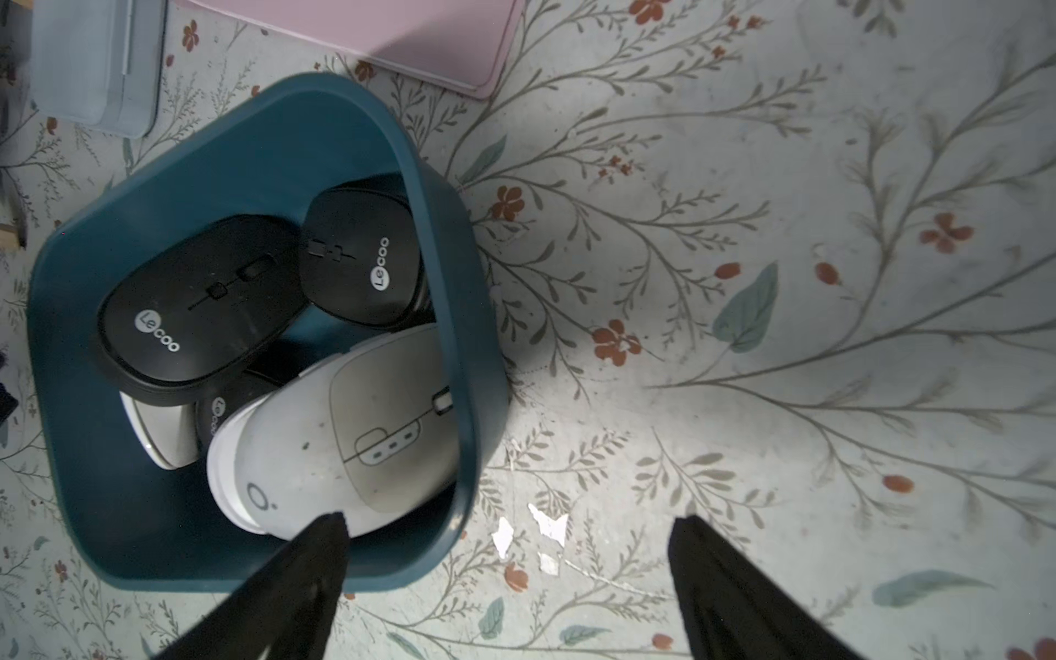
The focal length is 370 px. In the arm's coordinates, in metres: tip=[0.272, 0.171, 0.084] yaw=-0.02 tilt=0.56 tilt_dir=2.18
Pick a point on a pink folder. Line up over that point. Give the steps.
Pink folder: pixel (441, 42)
Going straight down, the gripper lands at: (572, 441)
Error right in the image ≈ -0.062 m
Error up in the image ≈ 0.173 m
Image right, in the arm's axes = (cos(yaw), sin(yaw)) = (cos(-0.02), sin(-0.02)) = (1.000, -0.020)
Image up, in the arm's axes = (-sin(yaw), cos(yaw)) = (0.020, 1.000)
Move = error right · image right + error up · image up = -0.062 · (1.000, -0.020) + 0.173 · (0.020, 1.000) = (-0.059, 0.174) m
New position = tip + move = (0.272, 0.171) + (-0.059, 0.174) = (0.213, 0.345) m
Length of the move = √((-0.059)² + 0.174²) = 0.184 m
Lined up to begin with (within 0.02 m)? 0.184 ≥ 0.02, so no
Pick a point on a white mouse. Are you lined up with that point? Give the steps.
White mouse: pixel (346, 443)
Going straight down, the gripper lands at: (572, 441)
Error right in the image ≈ -0.058 m
Error up in the image ≈ 0.014 m
Image right, in the arm's axes = (cos(yaw), sin(yaw)) = (cos(-0.02), sin(-0.02)) = (1.000, -0.020)
Image up, in the arm's axes = (-sin(yaw), cos(yaw)) = (0.020, 1.000)
Move = error right · image right + error up · image up = -0.058 · (1.000, -0.020) + 0.014 · (0.020, 1.000) = (-0.058, 0.015) m
New position = tip + move = (0.272, 0.171) + (-0.058, 0.015) = (0.214, 0.186) m
Length of the move = √((-0.058)² + 0.015²) = 0.060 m
Lined up (within 0.02 m)? 0.060 ≥ 0.02, so no
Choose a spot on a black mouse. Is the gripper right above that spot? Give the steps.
Black mouse: pixel (199, 308)
Going straight down, the gripper lands at: (572, 441)
Error right in the image ≈ -0.154 m
Error up in the image ≈ 0.054 m
Image right, in the arm's axes = (cos(yaw), sin(yaw)) = (cos(-0.02), sin(-0.02)) = (1.000, -0.020)
Image up, in the arm's axes = (-sin(yaw), cos(yaw)) = (0.020, 1.000)
Move = error right · image right + error up · image up = -0.154 · (1.000, -0.020) + 0.054 · (0.020, 1.000) = (-0.153, 0.057) m
New position = tip + move = (0.272, 0.171) + (-0.153, 0.057) = (0.119, 0.228) m
Length of the move = √((-0.153)² + 0.057²) = 0.163 m
Lined up (within 0.02 m)? 0.163 ≥ 0.02, so no
